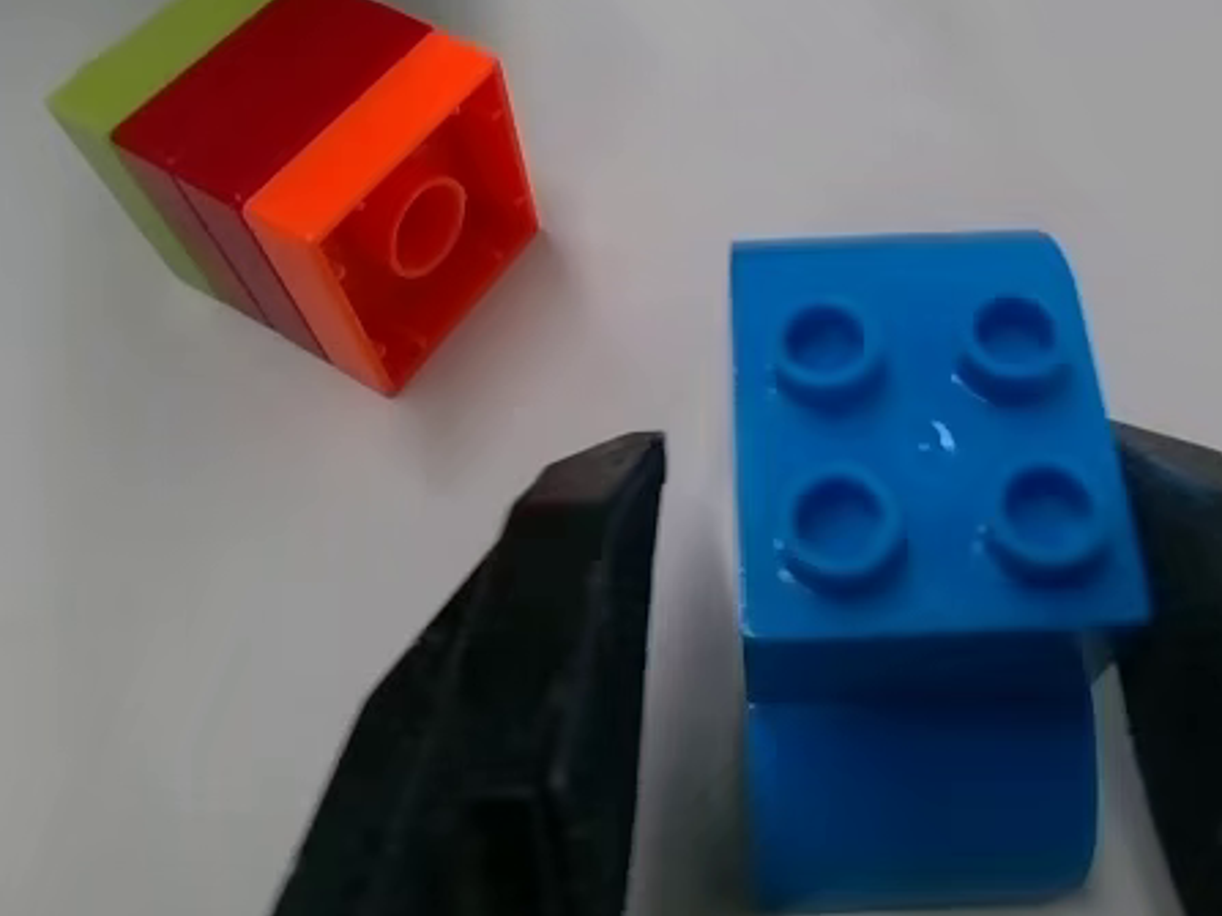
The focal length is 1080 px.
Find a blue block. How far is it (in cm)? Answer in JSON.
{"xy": [936, 534], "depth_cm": 8.2}
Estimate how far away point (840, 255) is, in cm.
9.6
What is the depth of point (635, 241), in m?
0.147
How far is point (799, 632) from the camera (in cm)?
7.8
